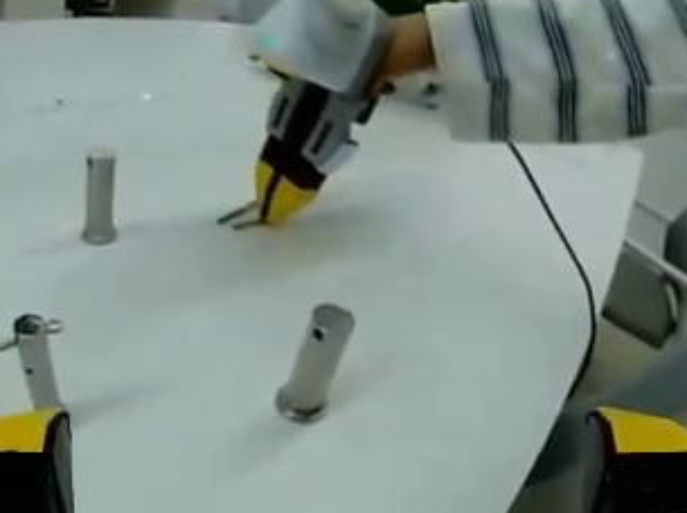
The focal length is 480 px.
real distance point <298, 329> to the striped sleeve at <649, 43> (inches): 12.5
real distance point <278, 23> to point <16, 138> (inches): 12.1
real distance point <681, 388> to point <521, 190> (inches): 19.0
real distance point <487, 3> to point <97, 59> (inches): 24.9
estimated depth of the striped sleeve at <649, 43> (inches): 10.5
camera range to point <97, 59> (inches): 25.6
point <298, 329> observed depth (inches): 11.6
